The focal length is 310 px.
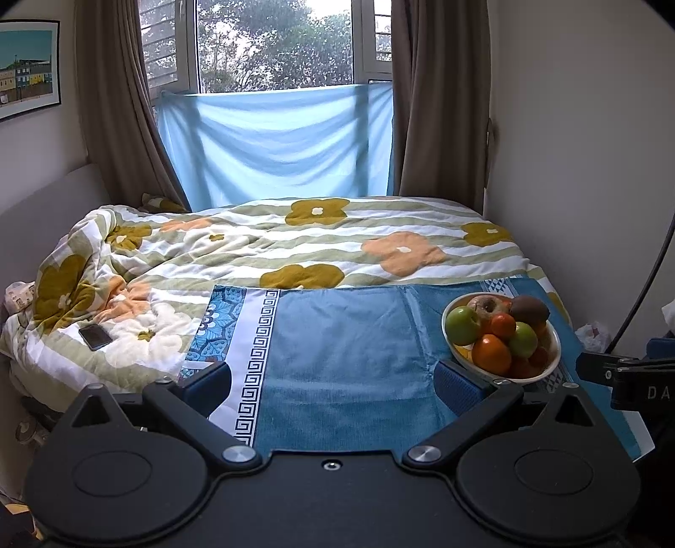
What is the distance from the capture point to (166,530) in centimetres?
3.6

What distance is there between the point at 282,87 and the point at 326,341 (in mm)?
1534

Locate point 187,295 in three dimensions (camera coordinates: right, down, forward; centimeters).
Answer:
(-46.1, 1.0, 93.3)

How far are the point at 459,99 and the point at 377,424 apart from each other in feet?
5.309

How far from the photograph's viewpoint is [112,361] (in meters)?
0.657

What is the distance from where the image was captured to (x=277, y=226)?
4.237 ft

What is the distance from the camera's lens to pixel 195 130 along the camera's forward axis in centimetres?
148.0

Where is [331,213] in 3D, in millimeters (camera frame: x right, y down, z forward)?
(-3, -338, 1333)

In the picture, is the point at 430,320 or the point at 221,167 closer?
the point at 430,320

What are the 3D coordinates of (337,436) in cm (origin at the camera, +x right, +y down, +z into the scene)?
(0.6, 17.0, 34.4)

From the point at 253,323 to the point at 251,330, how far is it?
19 millimetres

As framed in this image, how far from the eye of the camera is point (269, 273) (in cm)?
100.2

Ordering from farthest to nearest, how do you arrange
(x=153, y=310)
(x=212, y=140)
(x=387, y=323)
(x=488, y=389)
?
(x=212, y=140) → (x=153, y=310) → (x=387, y=323) → (x=488, y=389)

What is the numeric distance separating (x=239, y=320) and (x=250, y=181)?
1382 mm

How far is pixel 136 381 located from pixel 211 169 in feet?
4.500

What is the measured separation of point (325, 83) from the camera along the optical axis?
1.433 meters

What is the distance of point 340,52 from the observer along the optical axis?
1332mm

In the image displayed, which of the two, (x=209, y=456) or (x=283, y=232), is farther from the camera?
(x=283, y=232)

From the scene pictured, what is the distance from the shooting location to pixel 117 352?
688 mm

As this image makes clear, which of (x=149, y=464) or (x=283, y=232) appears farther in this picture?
(x=283, y=232)

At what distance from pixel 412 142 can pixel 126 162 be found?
1599mm

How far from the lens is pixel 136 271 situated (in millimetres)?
1018

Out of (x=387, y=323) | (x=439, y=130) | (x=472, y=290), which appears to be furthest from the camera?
(x=439, y=130)
